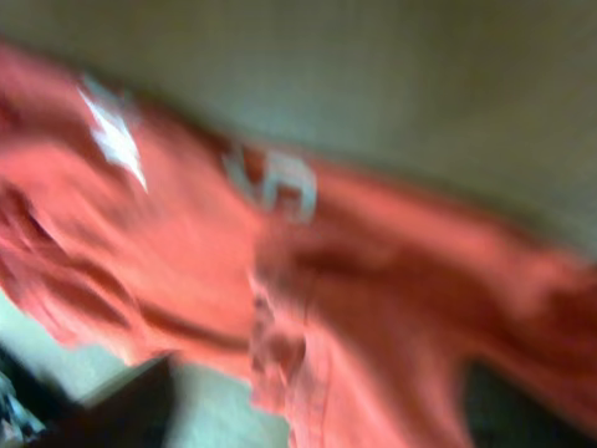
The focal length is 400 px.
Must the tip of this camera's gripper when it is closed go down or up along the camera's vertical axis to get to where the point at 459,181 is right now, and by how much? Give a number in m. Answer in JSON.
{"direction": "up", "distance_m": 0.050}

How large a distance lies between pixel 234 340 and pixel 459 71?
0.538 feet

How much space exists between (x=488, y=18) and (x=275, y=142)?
9.3 cm

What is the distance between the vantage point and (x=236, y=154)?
0.606 ft

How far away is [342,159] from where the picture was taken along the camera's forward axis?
162 millimetres

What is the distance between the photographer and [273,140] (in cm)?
17.8

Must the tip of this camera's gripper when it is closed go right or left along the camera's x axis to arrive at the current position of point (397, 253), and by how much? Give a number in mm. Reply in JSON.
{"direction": "right", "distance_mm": 33}

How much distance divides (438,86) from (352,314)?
3.37 inches

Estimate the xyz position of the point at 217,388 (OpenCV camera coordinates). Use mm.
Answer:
(-52, 106, 263)

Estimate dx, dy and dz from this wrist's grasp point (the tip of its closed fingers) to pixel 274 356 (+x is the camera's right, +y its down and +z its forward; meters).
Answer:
(-0.015, 0.024, 0.085)

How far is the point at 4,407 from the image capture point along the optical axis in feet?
1.520

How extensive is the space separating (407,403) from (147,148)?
160mm

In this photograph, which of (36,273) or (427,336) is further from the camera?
(36,273)

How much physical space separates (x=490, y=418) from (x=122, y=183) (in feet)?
0.657

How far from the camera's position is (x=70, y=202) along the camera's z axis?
0.238 meters

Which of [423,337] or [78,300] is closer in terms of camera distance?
[423,337]

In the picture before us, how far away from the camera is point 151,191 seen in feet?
0.664

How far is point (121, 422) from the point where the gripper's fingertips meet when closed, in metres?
0.045

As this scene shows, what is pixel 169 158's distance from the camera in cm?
19.1

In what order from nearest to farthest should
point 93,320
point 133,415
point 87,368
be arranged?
point 133,415 < point 93,320 < point 87,368

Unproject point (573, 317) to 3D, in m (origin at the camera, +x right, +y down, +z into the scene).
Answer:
(0.090, 0.031, 0.126)

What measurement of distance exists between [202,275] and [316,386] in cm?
7.5

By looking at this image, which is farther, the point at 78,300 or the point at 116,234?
the point at 78,300

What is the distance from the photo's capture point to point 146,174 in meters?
0.202

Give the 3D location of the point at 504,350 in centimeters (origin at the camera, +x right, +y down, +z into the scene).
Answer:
(6.9, 4.2, 13.1)

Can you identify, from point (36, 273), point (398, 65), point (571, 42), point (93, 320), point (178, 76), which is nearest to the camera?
point (571, 42)

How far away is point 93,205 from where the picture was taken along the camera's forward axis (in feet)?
0.742
